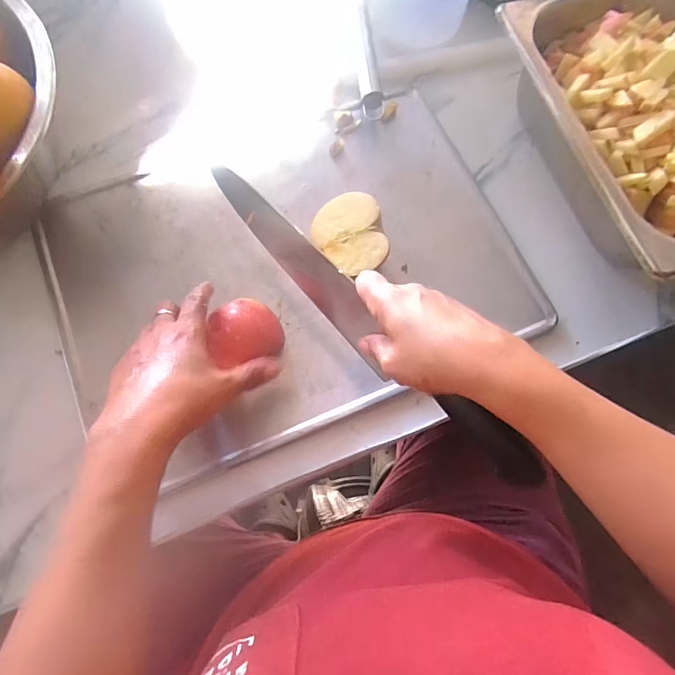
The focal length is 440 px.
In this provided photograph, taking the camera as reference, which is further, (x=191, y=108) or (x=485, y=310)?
(x=191, y=108)

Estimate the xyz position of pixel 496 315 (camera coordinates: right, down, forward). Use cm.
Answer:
(15.9, -2.3, 43.9)

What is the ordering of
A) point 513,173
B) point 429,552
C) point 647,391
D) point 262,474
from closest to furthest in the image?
point 429,552 → point 262,474 → point 513,173 → point 647,391

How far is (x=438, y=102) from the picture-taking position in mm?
525

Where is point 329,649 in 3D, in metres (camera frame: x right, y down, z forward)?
(-0.004, 0.148, 0.209)

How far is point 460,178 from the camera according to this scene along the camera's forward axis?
0.486 meters

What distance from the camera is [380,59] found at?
21.10 inches

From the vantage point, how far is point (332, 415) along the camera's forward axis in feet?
1.330

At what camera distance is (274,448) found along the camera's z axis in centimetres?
39.3

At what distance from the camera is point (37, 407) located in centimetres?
39.7

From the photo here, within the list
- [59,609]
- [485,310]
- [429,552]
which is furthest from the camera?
[485,310]

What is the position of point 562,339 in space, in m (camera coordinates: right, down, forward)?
(0.227, 0.002, 0.441)

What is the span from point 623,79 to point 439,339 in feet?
1.105

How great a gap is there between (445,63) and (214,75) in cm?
28.8

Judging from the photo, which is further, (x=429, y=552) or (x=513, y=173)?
(x=513, y=173)

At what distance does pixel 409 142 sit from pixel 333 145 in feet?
0.288

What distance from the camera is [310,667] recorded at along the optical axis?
0.198 m

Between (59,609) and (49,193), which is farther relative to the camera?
(49,193)

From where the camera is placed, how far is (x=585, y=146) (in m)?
0.394

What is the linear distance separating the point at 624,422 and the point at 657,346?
4.591 feet

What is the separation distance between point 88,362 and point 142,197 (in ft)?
0.598

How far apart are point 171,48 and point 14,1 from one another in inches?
7.90

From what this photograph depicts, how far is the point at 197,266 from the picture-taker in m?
0.451
